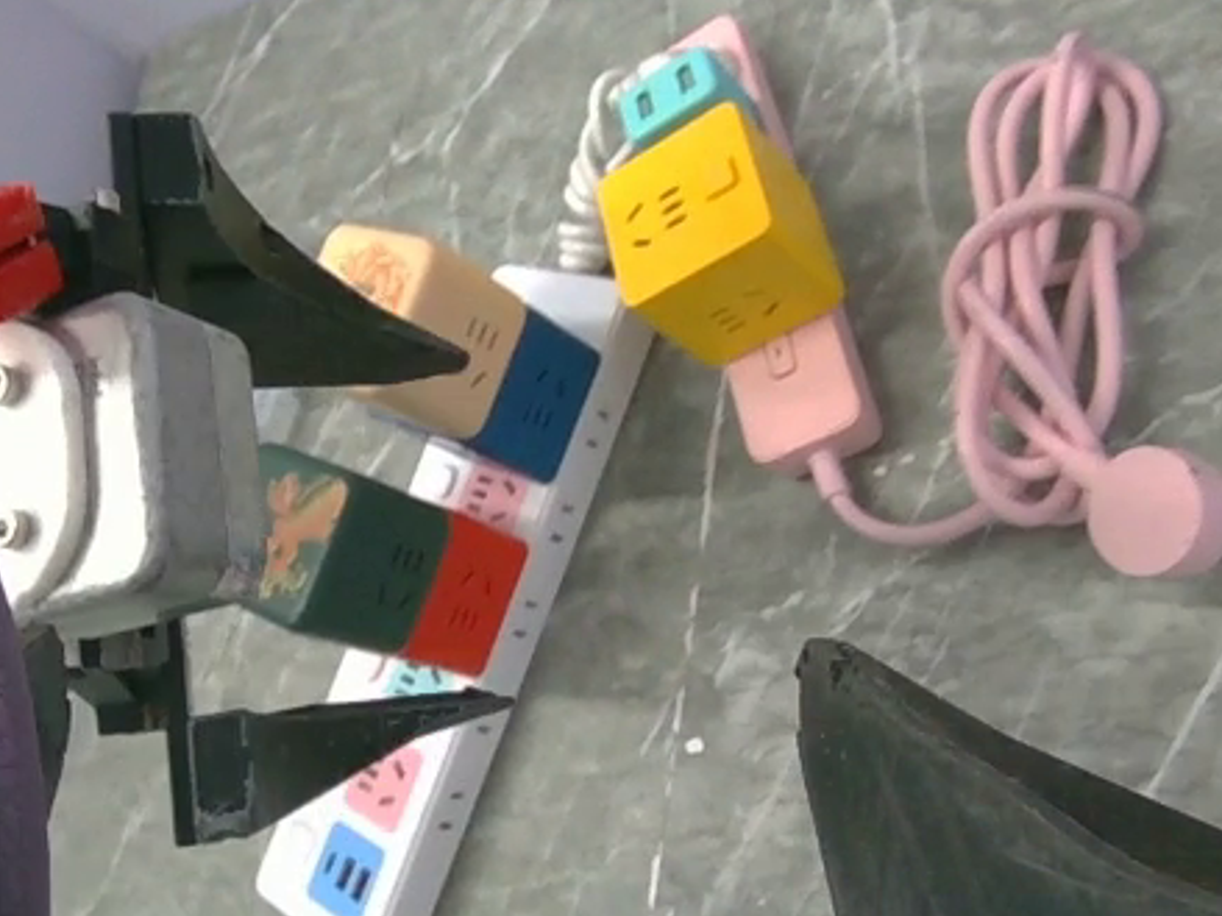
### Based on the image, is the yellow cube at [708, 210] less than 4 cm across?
no

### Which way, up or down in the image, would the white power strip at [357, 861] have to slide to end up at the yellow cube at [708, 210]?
up

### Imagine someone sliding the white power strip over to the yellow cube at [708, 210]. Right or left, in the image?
right

